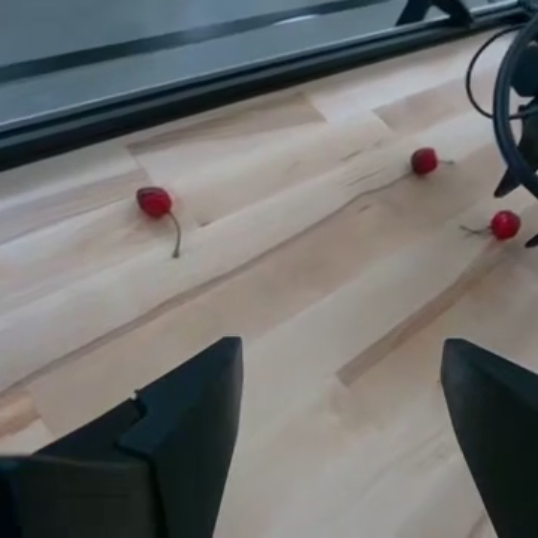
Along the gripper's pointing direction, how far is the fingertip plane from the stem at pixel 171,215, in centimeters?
22.6 cm

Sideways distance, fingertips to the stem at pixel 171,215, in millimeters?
left by 99 mm

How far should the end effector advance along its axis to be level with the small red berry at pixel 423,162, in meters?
0.330 m

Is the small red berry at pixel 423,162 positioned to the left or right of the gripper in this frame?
right

